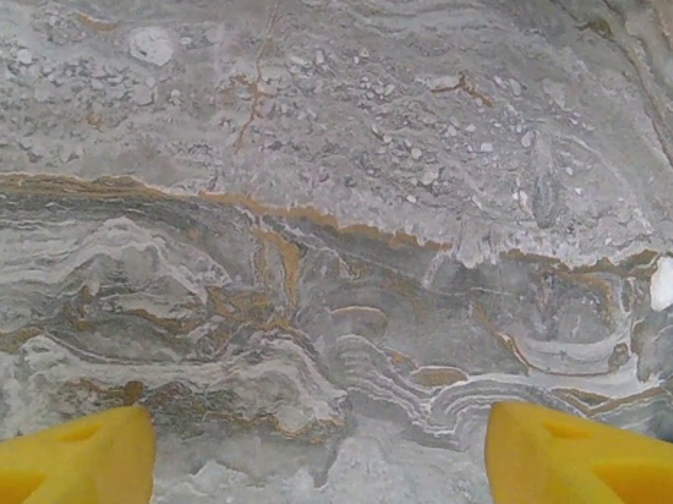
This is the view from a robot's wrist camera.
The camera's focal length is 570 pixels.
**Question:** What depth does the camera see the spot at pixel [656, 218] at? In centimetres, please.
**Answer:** 19.5

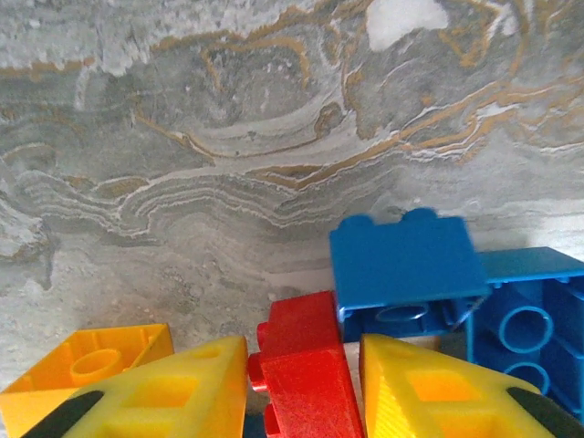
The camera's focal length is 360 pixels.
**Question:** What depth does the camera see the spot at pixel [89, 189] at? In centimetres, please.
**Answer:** 10.8

